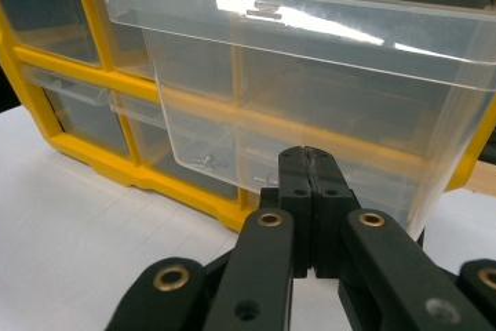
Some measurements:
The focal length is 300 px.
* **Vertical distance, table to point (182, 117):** 114 millimeters
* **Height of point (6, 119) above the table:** 0 millimeters
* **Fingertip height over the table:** 139 millimeters
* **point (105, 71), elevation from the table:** 121 millimeters
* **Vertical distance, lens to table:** 214 millimeters
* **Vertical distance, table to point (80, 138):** 28 millimeters
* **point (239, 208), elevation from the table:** 29 millimeters
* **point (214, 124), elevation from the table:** 117 millimeters
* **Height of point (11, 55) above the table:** 112 millimeters
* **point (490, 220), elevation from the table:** 0 millimeters
